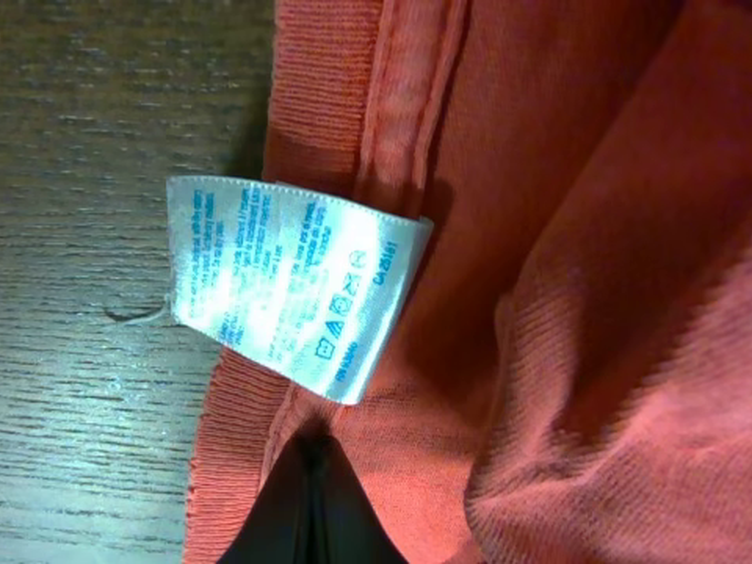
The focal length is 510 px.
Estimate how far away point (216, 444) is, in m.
0.10
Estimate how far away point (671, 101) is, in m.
0.07
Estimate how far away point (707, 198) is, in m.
0.07
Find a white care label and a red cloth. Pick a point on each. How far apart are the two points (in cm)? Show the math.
White care label: at (293, 259), depth ~ 7.9 cm
Red cloth: at (578, 428), depth ~ 8.1 cm
Gap in the image plane ~ 5.3 cm
Depth gap = 8.1 - 7.9 = 0.2 cm
Total distance = sqrt(gap in the image plane**2 + depth gap**2) = sqrt(5.3**2 + 0.2**2) = 5.3 cm
